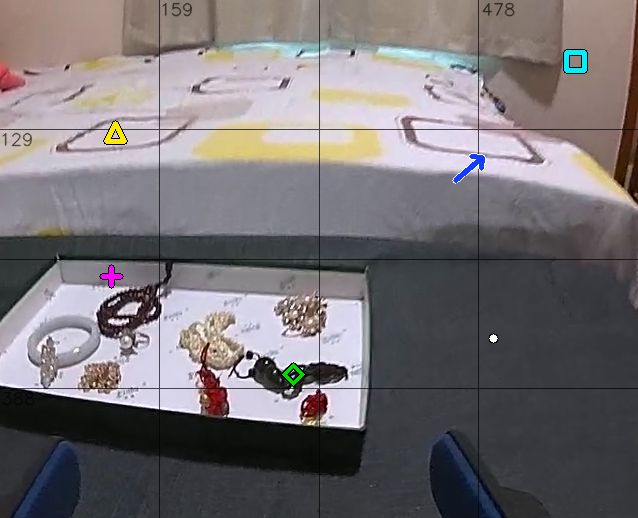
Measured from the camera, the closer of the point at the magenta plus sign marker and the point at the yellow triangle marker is the point at the magenta plus sign marker.
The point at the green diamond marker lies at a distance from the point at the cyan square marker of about 2.00 meters.
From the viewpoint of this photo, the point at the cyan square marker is 1.86 meters away.
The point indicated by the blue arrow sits 0.71 meters from the camera.
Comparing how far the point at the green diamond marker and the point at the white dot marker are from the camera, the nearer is the point at the green diamond marker.
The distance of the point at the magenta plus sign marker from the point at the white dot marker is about 0.38 meters.
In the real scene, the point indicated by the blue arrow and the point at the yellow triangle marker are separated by 0.60 meters, point to point.
